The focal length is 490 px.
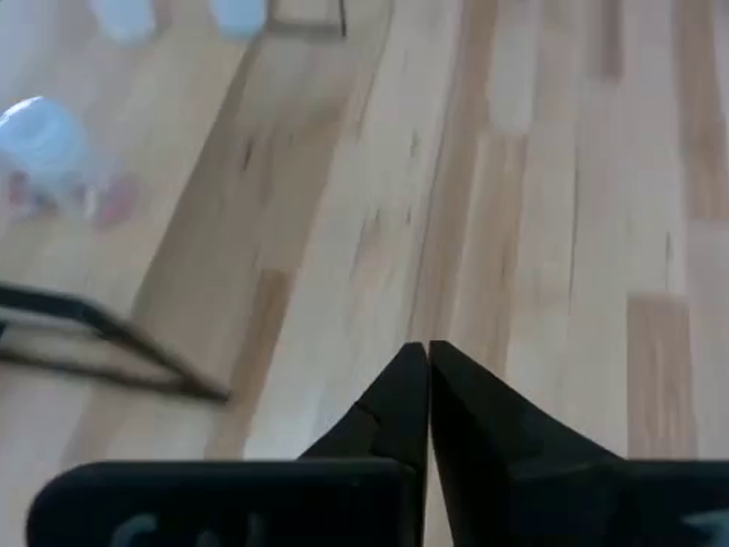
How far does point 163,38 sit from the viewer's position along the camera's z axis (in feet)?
1.076

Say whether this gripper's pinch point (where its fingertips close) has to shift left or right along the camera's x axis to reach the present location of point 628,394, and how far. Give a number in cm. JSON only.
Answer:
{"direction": "right", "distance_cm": 17.7}

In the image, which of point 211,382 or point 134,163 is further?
point 211,382

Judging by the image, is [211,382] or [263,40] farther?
[263,40]

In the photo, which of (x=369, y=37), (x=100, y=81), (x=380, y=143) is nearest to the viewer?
(x=100, y=81)

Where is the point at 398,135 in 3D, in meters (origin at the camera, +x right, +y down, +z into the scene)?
(0.033, -0.130, 0.468)

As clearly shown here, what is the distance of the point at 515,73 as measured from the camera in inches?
19.44

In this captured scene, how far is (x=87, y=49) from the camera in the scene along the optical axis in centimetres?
32.8

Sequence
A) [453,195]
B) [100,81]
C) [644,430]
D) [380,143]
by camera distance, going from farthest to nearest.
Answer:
1. [380,143]
2. [453,195]
3. [644,430]
4. [100,81]

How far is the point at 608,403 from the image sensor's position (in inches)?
13.60

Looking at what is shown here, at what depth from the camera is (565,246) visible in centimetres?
40.3

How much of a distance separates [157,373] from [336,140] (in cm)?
25.8

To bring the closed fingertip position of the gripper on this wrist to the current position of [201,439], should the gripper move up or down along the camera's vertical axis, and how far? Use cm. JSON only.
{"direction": "down", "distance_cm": 10.0}

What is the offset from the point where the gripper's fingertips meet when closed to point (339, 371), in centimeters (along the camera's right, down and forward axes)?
(-3.2, 5.4, 26.2)

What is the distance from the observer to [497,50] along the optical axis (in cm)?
51.0

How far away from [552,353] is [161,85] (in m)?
0.325

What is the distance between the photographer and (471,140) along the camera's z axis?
46.0cm

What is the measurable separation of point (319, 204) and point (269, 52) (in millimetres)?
209

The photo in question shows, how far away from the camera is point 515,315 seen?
38.1 centimetres

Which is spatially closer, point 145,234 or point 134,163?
point 145,234

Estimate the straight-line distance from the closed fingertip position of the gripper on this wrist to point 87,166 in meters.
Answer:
0.221

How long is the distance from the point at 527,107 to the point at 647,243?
6.82 inches

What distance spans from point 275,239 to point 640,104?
0.369m

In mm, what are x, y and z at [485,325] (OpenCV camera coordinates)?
(93, 41, 378)

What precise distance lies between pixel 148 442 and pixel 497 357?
0.864 feet

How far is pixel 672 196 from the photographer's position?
417 millimetres

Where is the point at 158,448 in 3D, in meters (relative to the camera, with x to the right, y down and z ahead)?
(-0.148, 0.126, 0.355)
